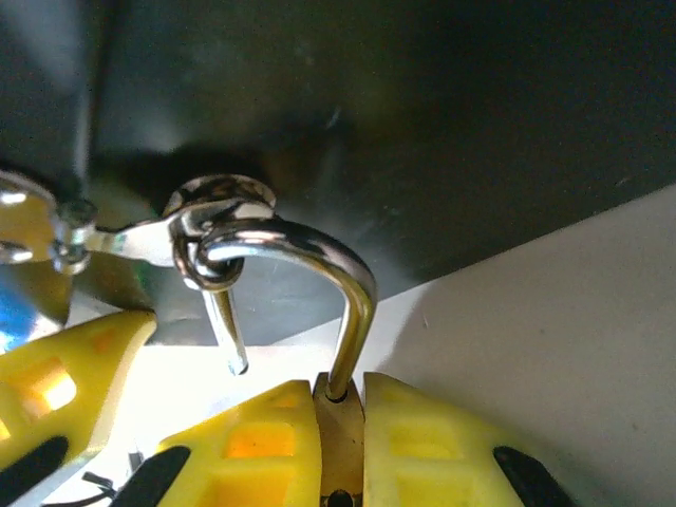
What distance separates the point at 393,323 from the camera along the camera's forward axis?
10.8 cm

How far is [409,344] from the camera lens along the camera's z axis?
0.336 feet

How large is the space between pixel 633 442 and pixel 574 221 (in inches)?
1.39

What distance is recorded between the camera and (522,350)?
0.077 meters

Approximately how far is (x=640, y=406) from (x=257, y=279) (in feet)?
0.255

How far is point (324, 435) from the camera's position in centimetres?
7.9

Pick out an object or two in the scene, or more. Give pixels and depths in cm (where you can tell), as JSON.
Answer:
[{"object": "brass padlock", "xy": [341, 428], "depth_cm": 8.0}, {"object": "free leg", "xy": [229, 338]}]

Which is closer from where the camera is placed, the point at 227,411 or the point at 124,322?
the point at 227,411

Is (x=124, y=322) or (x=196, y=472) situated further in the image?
(x=124, y=322)

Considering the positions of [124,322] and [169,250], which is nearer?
[169,250]

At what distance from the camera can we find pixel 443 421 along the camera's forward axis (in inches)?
2.84

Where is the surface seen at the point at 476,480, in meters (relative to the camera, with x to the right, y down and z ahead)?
(0.020, 0.032, 0.058)

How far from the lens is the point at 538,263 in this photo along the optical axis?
7.6 cm

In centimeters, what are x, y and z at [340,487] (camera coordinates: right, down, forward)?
(0.1, 4.1, 7.2)

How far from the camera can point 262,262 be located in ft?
0.304

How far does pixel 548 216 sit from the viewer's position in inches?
2.79

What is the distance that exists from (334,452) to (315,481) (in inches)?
0.61
